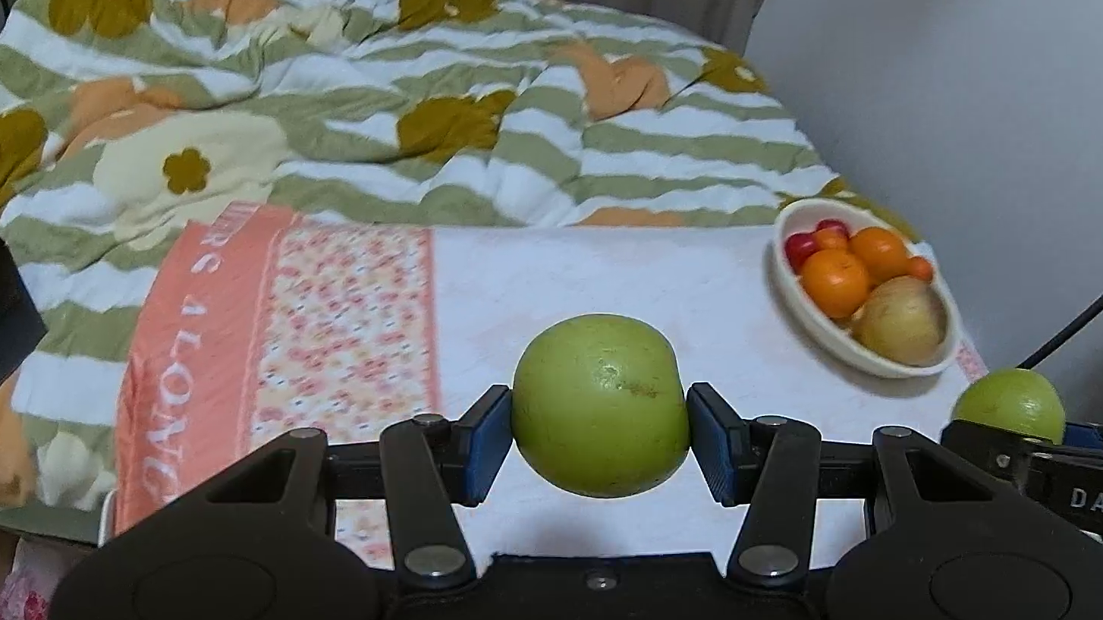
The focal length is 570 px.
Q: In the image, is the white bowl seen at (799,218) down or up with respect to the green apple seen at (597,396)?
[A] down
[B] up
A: [B]
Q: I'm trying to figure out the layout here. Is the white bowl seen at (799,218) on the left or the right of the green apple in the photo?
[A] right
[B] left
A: [A]
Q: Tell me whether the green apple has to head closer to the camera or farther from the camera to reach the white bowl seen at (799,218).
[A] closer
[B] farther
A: [B]
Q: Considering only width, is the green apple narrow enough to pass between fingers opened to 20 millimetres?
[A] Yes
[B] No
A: [B]
